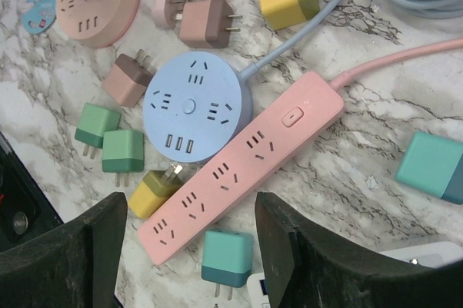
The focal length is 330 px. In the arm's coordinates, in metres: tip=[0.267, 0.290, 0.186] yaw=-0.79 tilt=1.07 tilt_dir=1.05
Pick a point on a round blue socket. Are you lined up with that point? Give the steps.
Round blue socket: pixel (198, 105)
Going straight down, the gripper lands at: (281, 198)
Error right in the picture: about -0.069 m
Error up in the picture: about 0.088 m
Picture right, in the arm's axes = (cos(yaw), sin(yaw)) = (cos(-0.79), sin(-0.79)) = (0.704, -0.710)
Picture up, in the arm's axes = (-sin(yaw), cos(yaw)) = (0.710, 0.704)
Move = error right * picture right + error up * picture up = -0.069 * (0.704, -0.710) + 0.088 * (0.710, 0.704) = (0.014, 0.111) m
New position = tip + move = (0.267, 0.290) + (0.014, 0.111) = (0.281, 0.401) m
Length of the move = sqrt(0.014^2 + 0.111^2) = 0.112 m
Lined up (within 0.02 m)? 0.112 >= 0.02, so no
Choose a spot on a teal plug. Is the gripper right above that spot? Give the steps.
Teal plug: pixel (226, 257)
Going straight down, the gripper lands at: (281, 198)
Error right in the picture: about -0.046 m
Error up in the picture: about -0.052 m
Picture right, in the arm's axes = (cos(yaw), sin(yaw)) = (cos(-0.79), sin(-0.79)) = (0.704, -0.710)
Picture up, in the arm's axes = (-sin(yaw), cos(yaw)) = (0.710, 0.704)
Move = error right * picture right + error up * picture up = -0.046 * (0.704, -0.710) + (-0.052) * (0.710, 0.704) = (-0.069, -0.004) m
New position = tip + move = (0.267, 0.290) + (-0.069, -0.004) = (0.198, 0.286) m
Length of the move = sqrt((-0.069)^2 + (-0.004)^2) = 0.069 m
Lined up (within 0.02 m)? 0.069 >= 0.02, so no
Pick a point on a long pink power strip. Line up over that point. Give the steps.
Long pink power strip: pixel (240, 167)
Going straight down, the gripper lands at: (281, 198)
Error right in the picture: about -0.028 m
Error up in the picture: about 0.028 m
Picture right, in the arm's axes = (cos(yaw), sin(yaw)) = (cos(-0.79), sin(-0.79)) = (0.704, -0.710)
Picture up, in the arm's axes = (-sin(yaw), cos(yaw)) = (0.710, 0.704)
Move = error right * picture right + error up * picture up = -0.028 * (0.704, -0.710) + 0.028 * (0.710, 0.704) = (0.000, 0.040) m
New position = tip + move = (0.267, 0.290) + (0.000, 0.040) = (0.267, 0.330) m
Length of the move = sqrt(0.000^2 + 0.040^2) = 0.040 m
Already lined up (within 0.02 m)? 0.040 >= 0.02, so no
